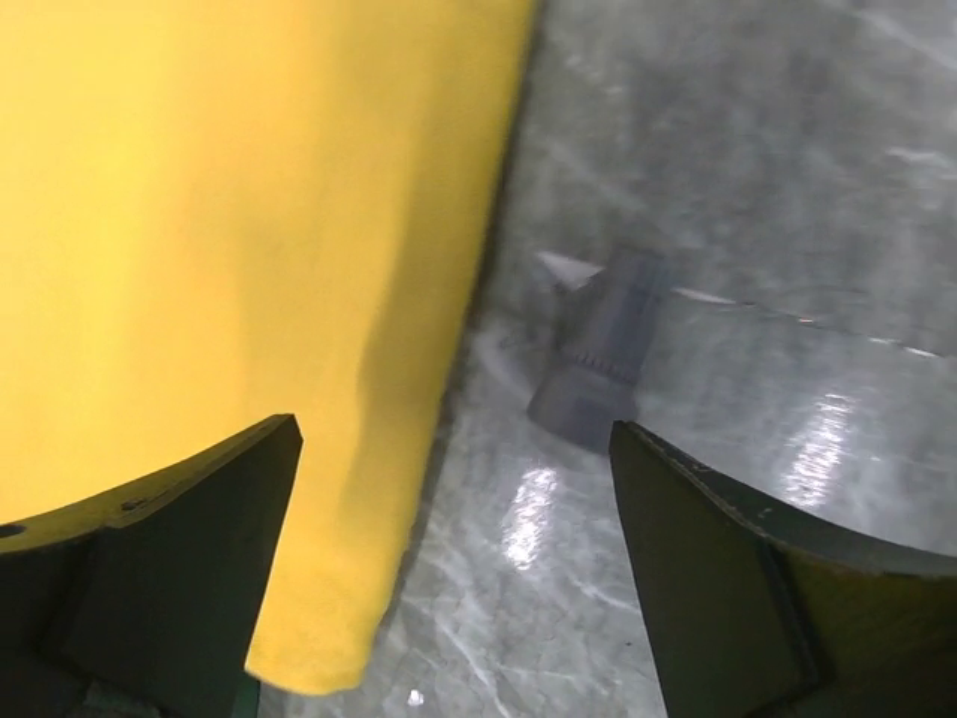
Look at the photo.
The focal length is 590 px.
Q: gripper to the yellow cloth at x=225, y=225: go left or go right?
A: To center on the yellow cloth at x=225, y=225, the arm must translate left.
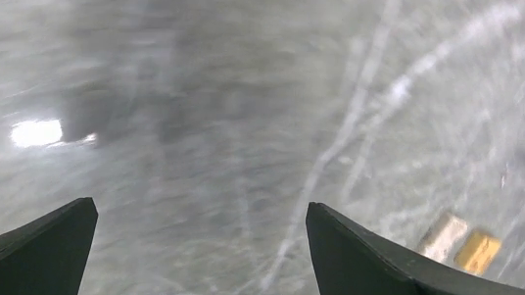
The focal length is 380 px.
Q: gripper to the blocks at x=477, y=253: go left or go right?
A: To center on the blocks at x=477, y=253, the arm must translate right.
